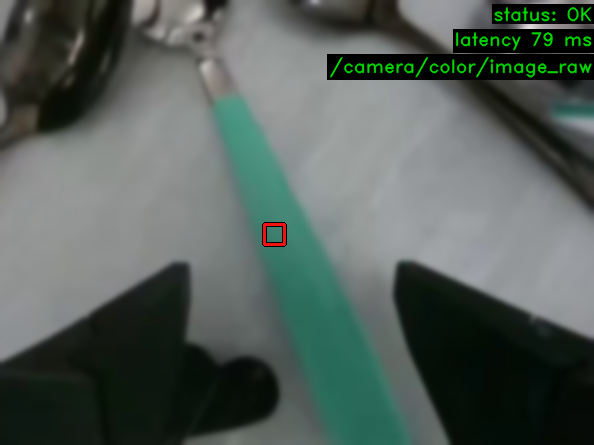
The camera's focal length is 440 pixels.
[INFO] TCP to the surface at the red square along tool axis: 2 centimeters
